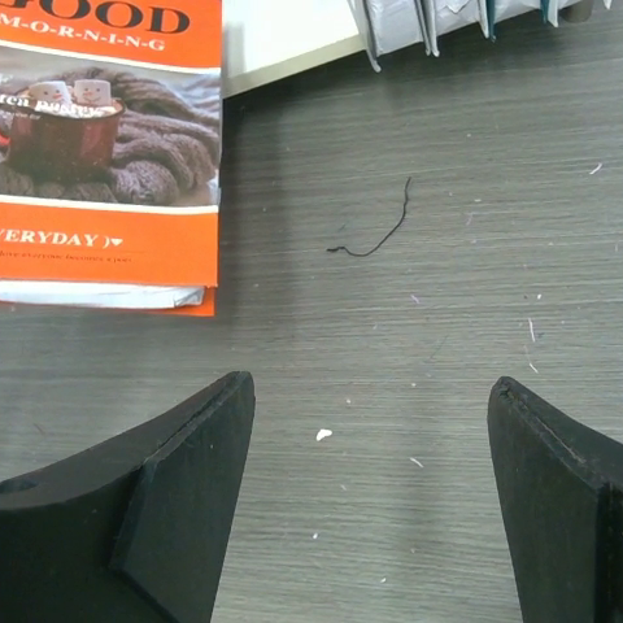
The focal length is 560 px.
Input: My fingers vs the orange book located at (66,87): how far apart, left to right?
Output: Just about 7.4 inches to the left.
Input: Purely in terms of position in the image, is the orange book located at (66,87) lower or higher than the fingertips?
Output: In the image, the orange book located at (66,87) appears higher than the fingertips.
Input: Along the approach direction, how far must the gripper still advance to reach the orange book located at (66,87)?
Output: Roughly 9.8 inches ahead of the tips.
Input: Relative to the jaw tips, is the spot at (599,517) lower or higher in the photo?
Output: The spot at (599,517) is lower in the photo.
